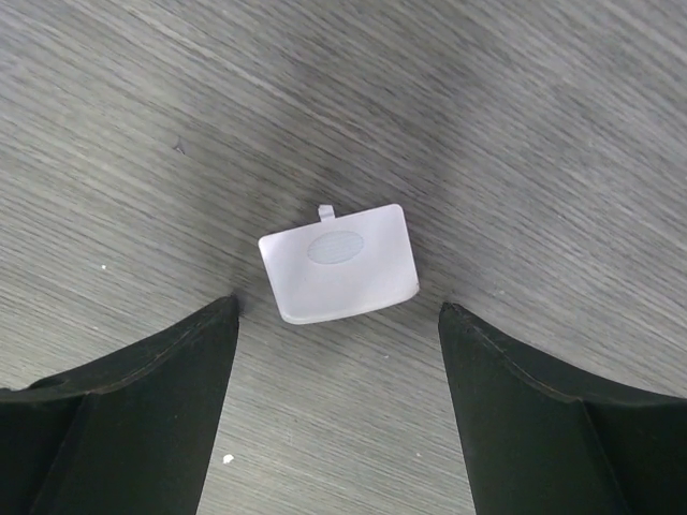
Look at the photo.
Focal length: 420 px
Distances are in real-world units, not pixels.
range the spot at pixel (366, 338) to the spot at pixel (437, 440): 0.060 m
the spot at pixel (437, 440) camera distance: 0.178 m
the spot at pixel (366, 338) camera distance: 0.158 m
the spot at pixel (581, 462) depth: 0.062 m
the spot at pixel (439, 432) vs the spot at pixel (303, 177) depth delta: 0.041 m
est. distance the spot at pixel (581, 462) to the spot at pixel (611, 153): 0.108 m
